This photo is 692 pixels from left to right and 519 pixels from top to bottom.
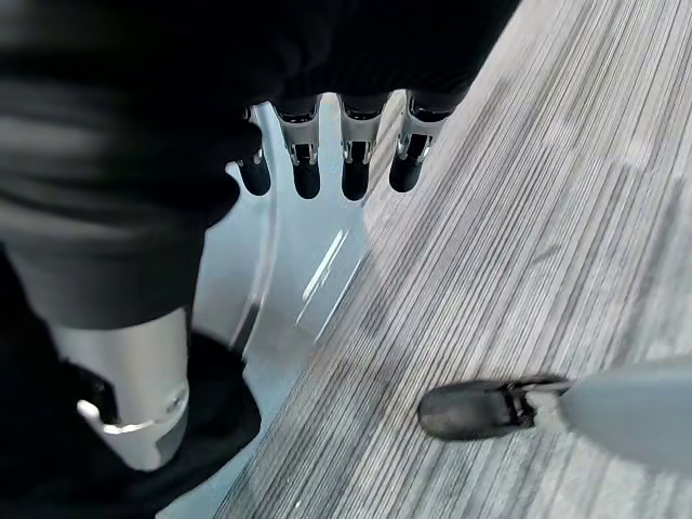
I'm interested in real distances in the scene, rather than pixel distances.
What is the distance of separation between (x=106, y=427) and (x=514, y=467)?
1.525 ft

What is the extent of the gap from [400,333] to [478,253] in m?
0.16

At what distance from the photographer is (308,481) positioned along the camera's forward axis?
1.510 feet

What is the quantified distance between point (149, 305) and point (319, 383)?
457 millimetres

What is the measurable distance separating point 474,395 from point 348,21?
0.44 metres

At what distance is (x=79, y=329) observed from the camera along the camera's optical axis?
0.204 ft

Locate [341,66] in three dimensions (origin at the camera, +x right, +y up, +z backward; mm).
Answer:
(3, 47, -76)

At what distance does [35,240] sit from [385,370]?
0.46 metres

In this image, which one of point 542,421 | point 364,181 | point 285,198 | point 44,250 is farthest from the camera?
point 542,421

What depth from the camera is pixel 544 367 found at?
0.43 m

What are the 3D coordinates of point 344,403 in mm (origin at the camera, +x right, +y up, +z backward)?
(22, -180, -478)

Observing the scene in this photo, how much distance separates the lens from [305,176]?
0.17 meters

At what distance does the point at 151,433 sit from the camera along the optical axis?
0.280 ft

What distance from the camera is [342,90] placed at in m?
0.09

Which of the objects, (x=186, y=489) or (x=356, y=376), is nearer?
(x=186, y=489)

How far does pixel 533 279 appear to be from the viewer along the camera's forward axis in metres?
0.46

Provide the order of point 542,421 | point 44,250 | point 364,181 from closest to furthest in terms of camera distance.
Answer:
point 44,250
point 364,181
point 542,421

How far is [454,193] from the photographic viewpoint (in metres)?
0.53

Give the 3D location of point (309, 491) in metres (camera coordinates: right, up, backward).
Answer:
(-0.026, -0.289, -0.457)

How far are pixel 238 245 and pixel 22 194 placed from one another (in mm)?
175

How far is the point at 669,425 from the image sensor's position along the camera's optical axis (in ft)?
0.64

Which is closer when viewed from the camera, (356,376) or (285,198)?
(285,198)

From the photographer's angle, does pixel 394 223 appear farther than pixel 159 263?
Yes
